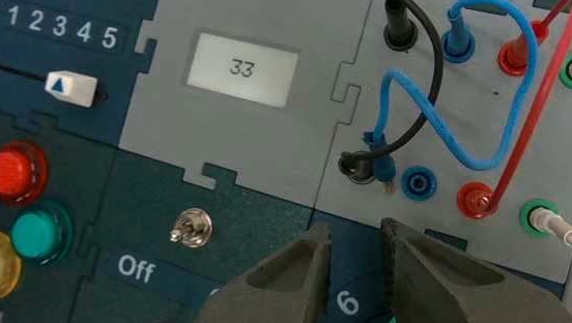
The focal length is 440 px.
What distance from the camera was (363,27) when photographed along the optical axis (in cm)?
18.4

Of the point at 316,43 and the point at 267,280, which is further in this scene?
the point at 316,43

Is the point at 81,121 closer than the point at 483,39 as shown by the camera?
No

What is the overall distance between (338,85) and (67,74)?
0.424 feet

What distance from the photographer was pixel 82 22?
0.747 feet

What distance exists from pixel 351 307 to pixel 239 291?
10.5cm

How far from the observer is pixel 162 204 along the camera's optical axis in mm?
209

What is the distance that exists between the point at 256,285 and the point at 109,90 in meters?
0.16

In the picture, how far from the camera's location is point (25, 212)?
0.734 ft

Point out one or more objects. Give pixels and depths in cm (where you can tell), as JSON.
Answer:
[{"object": "display", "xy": [242, 67], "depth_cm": 20.2}, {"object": "empty blue socket", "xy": [420, 183], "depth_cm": 17.2}, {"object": "black plug", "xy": [354, 168]}, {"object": "grey wire panel", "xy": [477, 123]}, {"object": "blue wire", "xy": [433, 124]}]

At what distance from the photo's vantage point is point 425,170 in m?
0.17

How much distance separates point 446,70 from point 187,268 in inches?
5.56

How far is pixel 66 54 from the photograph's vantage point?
23.0 centimetres

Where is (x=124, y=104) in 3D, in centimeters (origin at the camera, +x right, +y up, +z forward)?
(-7.6, 2.8, 21.8)

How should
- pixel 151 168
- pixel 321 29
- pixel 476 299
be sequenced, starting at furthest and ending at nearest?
pixel 151 168 → pixel 321 29 → pixel 476 299

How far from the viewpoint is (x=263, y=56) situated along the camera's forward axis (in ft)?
0.65

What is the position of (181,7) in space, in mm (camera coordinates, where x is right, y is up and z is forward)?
(-48, 73, 212)

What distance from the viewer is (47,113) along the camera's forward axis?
0.762 feet
